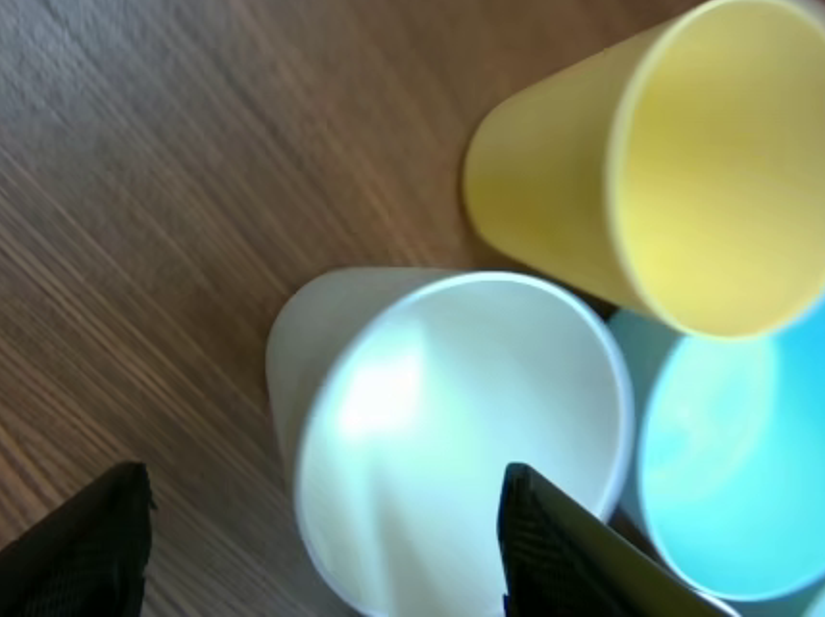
The lateral offset of the yellow cup from the gripper fingertips is 10.2 cm right.
Aligning the TCP with the blue bowl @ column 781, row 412 requires a shift to the right.
The blue bowl appears at a camera distance of 25.1 cm.
Moving straight along its axis, the tool tip reaches the level of the yellow cup after 10.6 cm.
